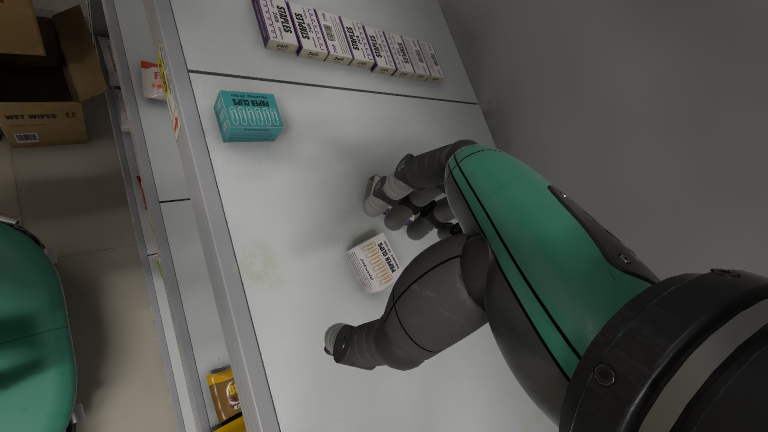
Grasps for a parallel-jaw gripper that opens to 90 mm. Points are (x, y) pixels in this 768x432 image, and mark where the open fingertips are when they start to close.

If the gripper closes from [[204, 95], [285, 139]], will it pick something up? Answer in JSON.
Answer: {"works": true}

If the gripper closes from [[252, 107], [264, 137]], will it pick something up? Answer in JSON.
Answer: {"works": false, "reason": "too_narrow"}

